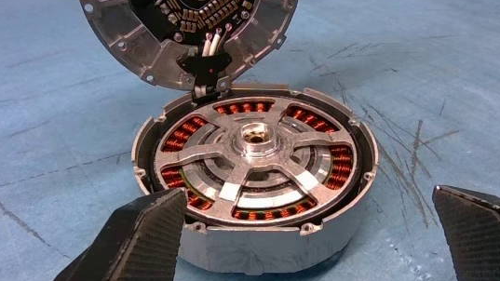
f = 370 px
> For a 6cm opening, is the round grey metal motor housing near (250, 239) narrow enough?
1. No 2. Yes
1.
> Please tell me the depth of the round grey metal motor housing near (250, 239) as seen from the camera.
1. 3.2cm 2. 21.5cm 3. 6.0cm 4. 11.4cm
4.
